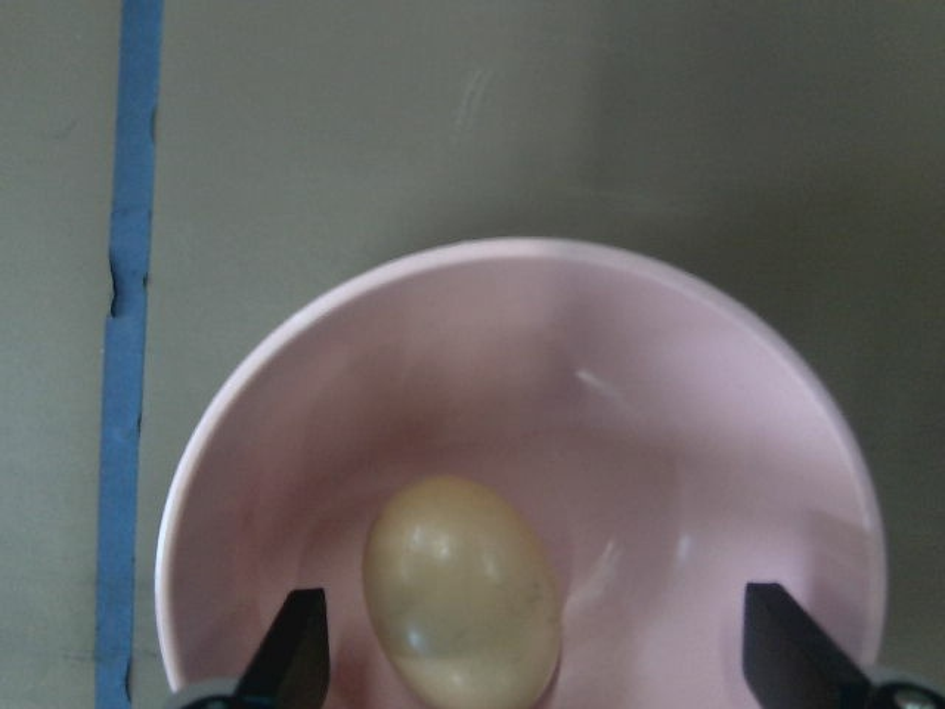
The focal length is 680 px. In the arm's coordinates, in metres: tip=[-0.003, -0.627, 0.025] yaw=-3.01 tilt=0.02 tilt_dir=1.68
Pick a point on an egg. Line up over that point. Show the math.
Egg: pixel (461, 591)
Where the gripper would land: (529, 602)
Offset right in the image: about -0.015 m
Offset up in the image: about 0.006 m
Image right, in the arm's axes = (cos(yaw), sin(yaw)) = (cos(-3.01), sin(-3.01)) = (-0.991, -0.131)
Image up, in the arm's axes = (-sin(yaw), cos(yaw)) = (0.131, -0.991)
Move = offset right * image right + offset up * image up = -0.015 * (-0.991, -0.131) + 0.006 * (0.131, -0.991) = (0.016, -0.004) m
New position = tip + move = (-0.003, -0.627) + (0.016, -0.004) = (0.013, -0.631) m
Length of the move = sqrt(0.016^2 + (-0.004)^2) = 0.016 m
Lined up to begin with (within 0.02 m)? 0.016 < 0.02, so yes
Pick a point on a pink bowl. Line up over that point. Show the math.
Pink bowl: pixel (681, 461)
Where the gripper would land: (529, 602)
Offset right in the image: about 0.038 m
Offset up in the image: about 0.030 m
Image right, in the arm's axes = (cos(yaw), sin(yaw)) = (cos(-3.01), sin(-3.01)) = (-0.991, -0.131)
Image up, in the arm's axes = (-sin(yaw), cos(yaw)) = (0.131, -0.991)
Move = offset right * image right + offset up * image up = 0.038 * (-0.991, -0.131) + 0.030 * (0.131, -0.991) = (-0.034, -0.035) m
New position = tip + move = (-0.003, -0.627) + (-0.034, -0.035) = (-0.037, -0.662) m
Length of the move = sqrt((-0.034)^2 + (-0.035)^2) = 0.049 m
Lined up to begin with (within 0.02 m)? 0.049 >= 0.02, so no
